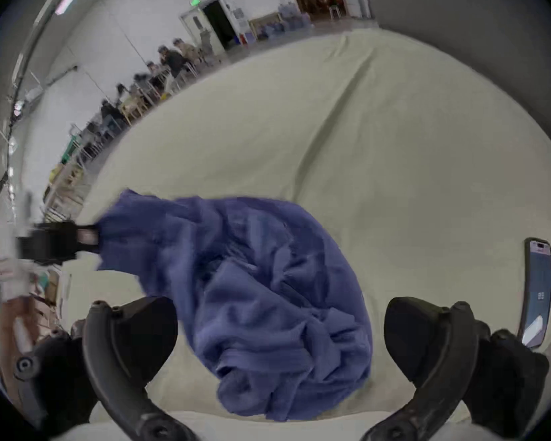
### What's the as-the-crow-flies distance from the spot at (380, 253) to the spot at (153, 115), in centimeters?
~141.5 centimeters.

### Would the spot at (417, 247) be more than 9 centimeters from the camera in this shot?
Yep.

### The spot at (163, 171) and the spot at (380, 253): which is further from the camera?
The spot at (163, 171).

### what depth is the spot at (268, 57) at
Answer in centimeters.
~70.7 centimeters.

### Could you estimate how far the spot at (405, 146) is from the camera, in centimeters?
~22.7 centimeters.

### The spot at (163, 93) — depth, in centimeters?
~349.1 centimeters.

